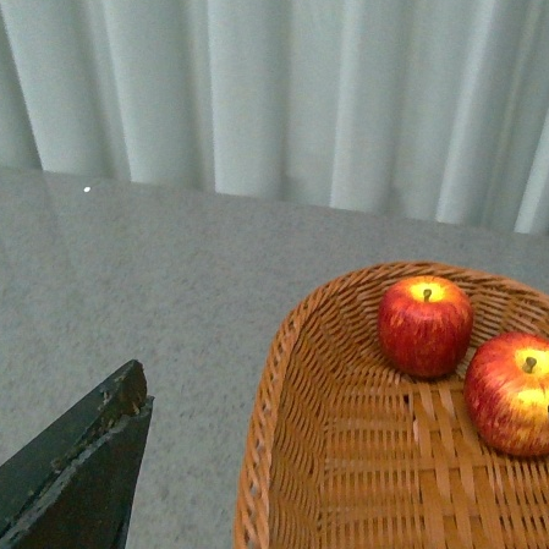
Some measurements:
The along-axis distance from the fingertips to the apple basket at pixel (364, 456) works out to 0.133 metres.
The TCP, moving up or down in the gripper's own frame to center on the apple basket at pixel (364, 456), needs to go 0.197 metres down.
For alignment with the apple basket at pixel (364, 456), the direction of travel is right.
